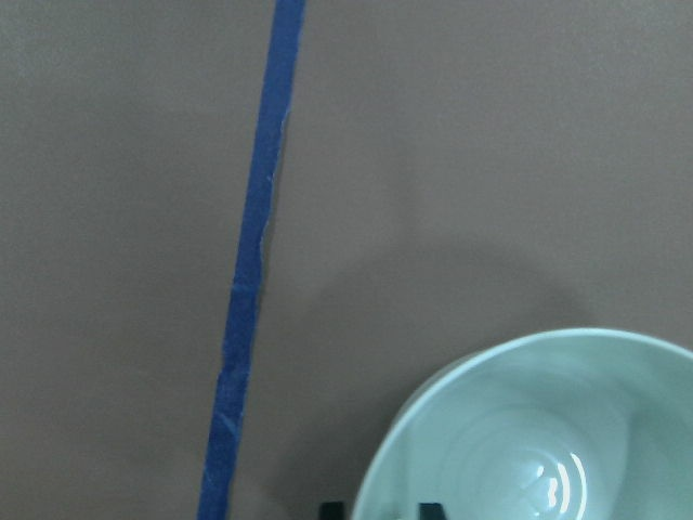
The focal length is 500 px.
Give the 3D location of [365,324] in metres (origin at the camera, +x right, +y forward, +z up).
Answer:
(0.006, 0.168, -0.021)

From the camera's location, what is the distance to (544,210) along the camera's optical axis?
0.170 m

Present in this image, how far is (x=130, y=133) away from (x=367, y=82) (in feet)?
0.264

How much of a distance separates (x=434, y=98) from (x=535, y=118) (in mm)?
35

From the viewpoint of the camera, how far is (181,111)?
167 millimetres

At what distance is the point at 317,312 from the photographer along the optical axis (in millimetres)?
168

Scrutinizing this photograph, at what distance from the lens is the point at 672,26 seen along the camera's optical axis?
0.171m

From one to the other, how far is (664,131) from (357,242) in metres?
0.111

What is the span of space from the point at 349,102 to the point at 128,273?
0.093 metres

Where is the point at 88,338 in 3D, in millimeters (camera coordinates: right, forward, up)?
(-85, 166, -25)

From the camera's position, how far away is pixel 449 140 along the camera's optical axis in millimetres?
169

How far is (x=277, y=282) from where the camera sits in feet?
0.551

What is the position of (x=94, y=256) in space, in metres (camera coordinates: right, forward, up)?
(-0.083, 0.166, 0.002)

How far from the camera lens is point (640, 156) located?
0.171 m

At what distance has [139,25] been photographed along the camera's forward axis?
0.546ft

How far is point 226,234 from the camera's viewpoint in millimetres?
168

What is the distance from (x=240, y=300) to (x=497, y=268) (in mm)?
87

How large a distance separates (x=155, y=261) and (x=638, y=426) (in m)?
0.167
